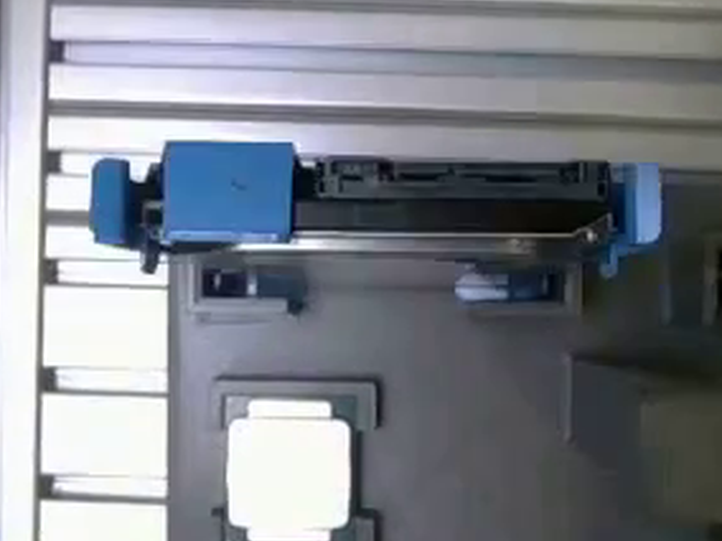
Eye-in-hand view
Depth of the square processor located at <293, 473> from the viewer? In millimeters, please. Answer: It's roughly 342mm from the lens.
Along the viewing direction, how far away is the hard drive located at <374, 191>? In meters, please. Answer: Its depth is about 0.210m.
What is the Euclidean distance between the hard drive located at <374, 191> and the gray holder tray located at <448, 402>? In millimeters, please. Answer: Just about 160mm.
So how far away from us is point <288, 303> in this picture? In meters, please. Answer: I'd estimate 0.323m.
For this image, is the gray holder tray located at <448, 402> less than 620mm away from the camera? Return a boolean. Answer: true
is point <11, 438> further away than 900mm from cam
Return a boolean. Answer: false
